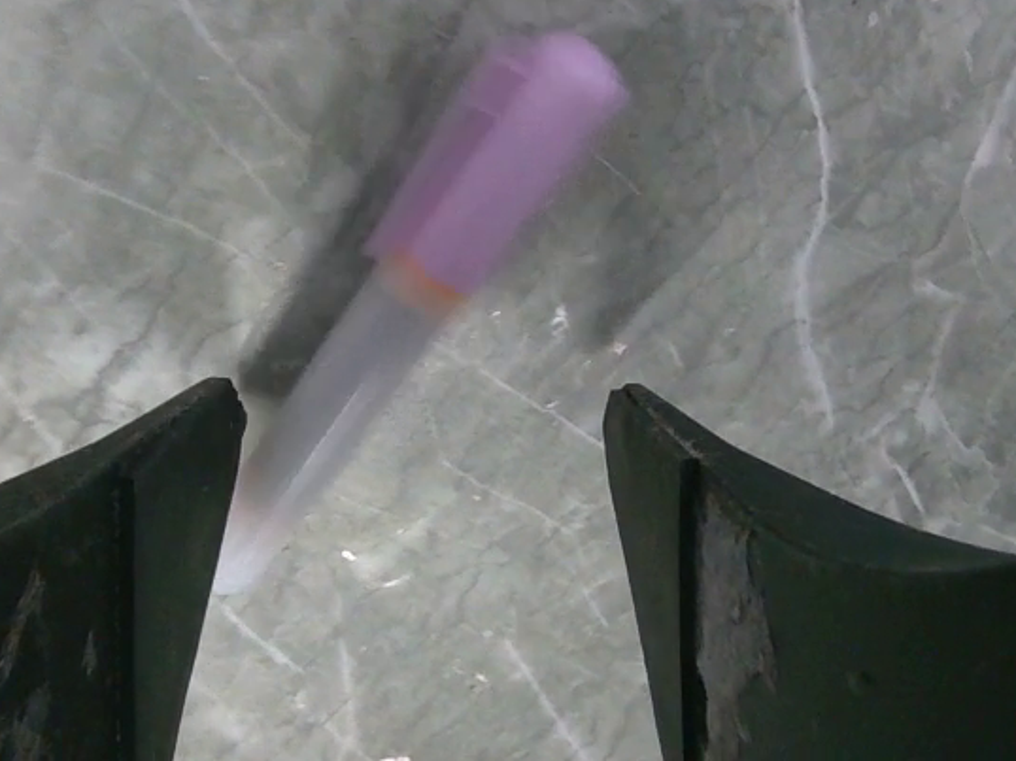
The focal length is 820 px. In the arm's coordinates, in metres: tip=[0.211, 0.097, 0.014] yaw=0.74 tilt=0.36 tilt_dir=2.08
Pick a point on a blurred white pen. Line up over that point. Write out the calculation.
Blurred white pen: at (329, 403)
Where the gripper would land: (420, 369)
Offset right in the image ≈ -0.019 m
Offset up in the image ≈ -0.006 m
Image right, in the arm's axes = (cos(yaw), sin(yaw)) = (cos(0.74), sin(0.74)) = (0.738, 0.674)
Image up, in the arm's axes = (-sin(yaw), cos(yaw)) = (-0.674, 0.738)
Move = offset right × image right + offset up × image up = -0.019 × (0.738, 0.674) + (-0.006) × (-0.674, 0.738) = (-0.010, -0.017) m
Target = tip + move = (0.211, 0.097) + (-0.010, -0.017) = (0.201, 0.080) m
Distance to move = √((-0.010)² + (-0.017)²) = 0.01972 m
Lined up before the move (within 0.02 m)? 0.01972 < 0.02, so yes
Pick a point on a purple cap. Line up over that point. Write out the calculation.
Purple cap: at (499, 167)
Where the gripper would land: (420, 369)
Offset right in the image ≈ 0.014 m
Offset up in the image ≈ 0.042 m
Image right, in the arm's axes = (cos(yaw), sin(yaw)) = (cos(0.74), sin(0.74)) = (0.738, 0.674)
Image up, in the arm's axes = (-sin(yaw), cos(yaw)) = (-0.674, 0.738)
Move = offset right × image right + offset up × image up = 0.014 × (0.738, 0.674) + 0.042 × (-0.674, 0.738) = (-0.018, 0.040) m
Target = tip + move = (0.211, 0.097) + (-0.018, 0.040) = (0.193, 0.137) m
Distance to move = √((-0.018)² + 0.040²) = 0.044 m
Lined up before the move (within 0.02 m)? 0.044 ≥ 0.02, so no
